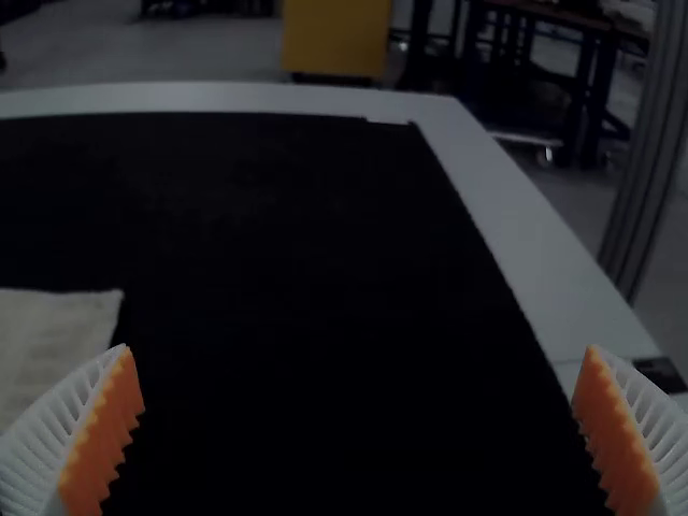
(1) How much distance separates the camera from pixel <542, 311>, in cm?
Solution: Roughly 49.6 cm
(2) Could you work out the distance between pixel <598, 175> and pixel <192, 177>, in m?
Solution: Roughly 2.508 m
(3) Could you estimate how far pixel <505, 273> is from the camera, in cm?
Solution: Roughly 54.4 cm
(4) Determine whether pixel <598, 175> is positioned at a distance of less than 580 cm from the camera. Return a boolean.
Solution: True
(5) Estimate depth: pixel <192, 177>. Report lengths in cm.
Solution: Roughly 64.6 cm
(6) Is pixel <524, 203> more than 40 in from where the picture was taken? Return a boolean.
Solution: False
